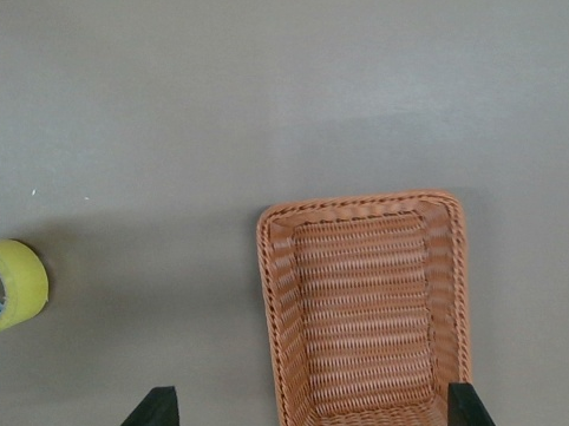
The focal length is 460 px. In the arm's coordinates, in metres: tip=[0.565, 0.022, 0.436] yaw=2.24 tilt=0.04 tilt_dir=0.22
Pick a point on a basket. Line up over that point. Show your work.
Basket: pixel (363, 272)
Spot straight below the gripper: (337, 222)
Error right in the image ~ 0.033 m
Error up in the image ~ -0.067 m
Image right, in the arm's axes = (cos(yaw), sin(yaw)) = (cos(2.24), sin(2.24)) = (-0.620, 0.784)
Image up, in the arm's axes = (-sin(yaw), cos(yaw)) = (-0.784, -0.620)
Move = error right * image right + error up * image up = 0.033 * (-0.620, 0.784) + (-0.067) * (-0.784, -0.620) = (0.032, 0.067) m
Goal = tip + move = (0.565, 0.022) + (0.032, 0.067) = (0.597, 0.089) m
Distance to move = sqrt(0.032**2 + 0.067**2) = 0.074 m
Lined up before the move (within 0.02 m)? 0.074 >= 0.02, so no
